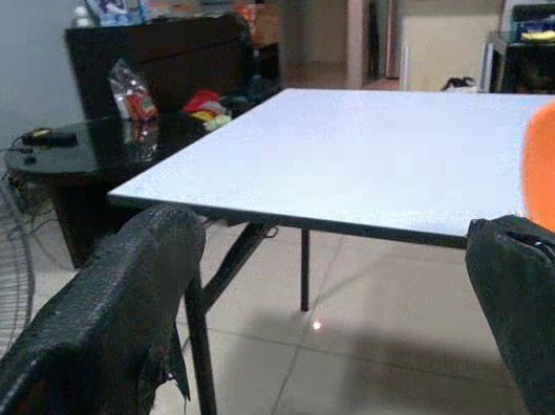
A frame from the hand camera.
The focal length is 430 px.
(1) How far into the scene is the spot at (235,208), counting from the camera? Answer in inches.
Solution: 20.0 inches.
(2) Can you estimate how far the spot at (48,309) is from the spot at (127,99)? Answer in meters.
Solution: 1.781 meters.
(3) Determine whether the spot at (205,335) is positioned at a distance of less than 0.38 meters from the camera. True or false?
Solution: False.
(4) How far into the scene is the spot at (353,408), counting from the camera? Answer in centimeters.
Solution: 92.1 centimeters.
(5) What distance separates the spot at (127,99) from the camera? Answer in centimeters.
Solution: 170.1 centimeters.
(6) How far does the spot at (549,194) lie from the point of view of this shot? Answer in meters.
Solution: 0.237 meters.
